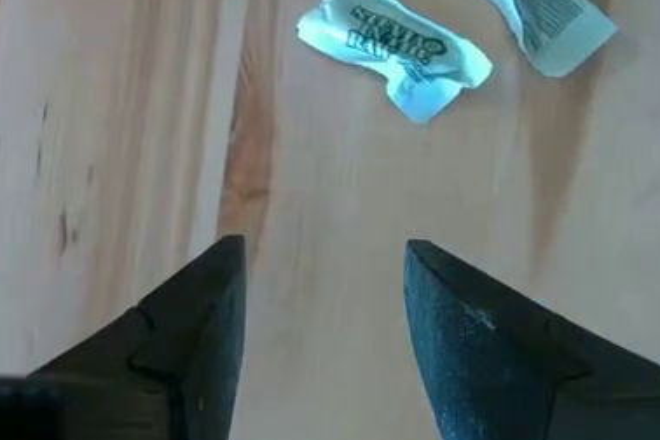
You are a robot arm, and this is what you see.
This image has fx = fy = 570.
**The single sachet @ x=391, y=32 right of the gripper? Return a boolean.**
true

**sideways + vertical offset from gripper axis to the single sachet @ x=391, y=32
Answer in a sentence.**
To center the single sachet @ x=391, y=32 on the tool axis, the gripper moves 0.025 m to the right and 0.035 m up.

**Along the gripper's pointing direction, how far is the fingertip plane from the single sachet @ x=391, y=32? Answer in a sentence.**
Along where the gripper points, the separation between its tips and the single sachet @ x=391, y=32 is 0.090 m.

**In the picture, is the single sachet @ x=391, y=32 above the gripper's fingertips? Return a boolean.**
True.

